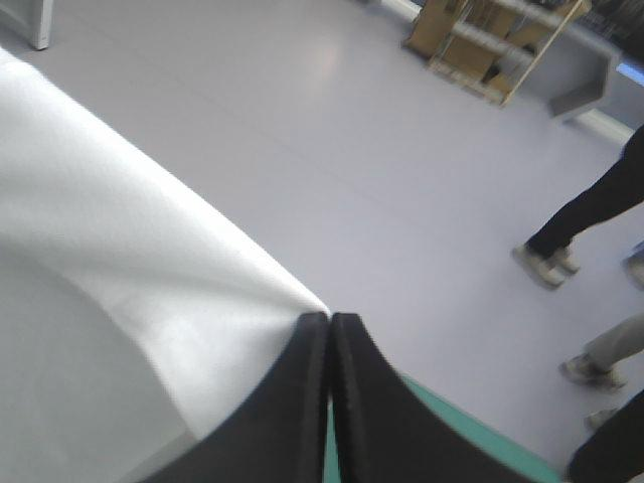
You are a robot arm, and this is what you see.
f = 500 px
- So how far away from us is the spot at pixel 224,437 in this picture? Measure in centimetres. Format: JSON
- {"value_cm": 7.0}
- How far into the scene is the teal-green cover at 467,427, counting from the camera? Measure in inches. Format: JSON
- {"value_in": 27.3}
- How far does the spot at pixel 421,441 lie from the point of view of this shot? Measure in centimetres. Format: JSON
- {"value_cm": 6.8}
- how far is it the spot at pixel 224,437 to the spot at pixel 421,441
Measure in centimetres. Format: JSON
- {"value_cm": 2.7}
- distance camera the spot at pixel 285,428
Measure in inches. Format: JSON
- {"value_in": 2.8}
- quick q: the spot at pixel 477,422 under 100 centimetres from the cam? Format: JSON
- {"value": true}
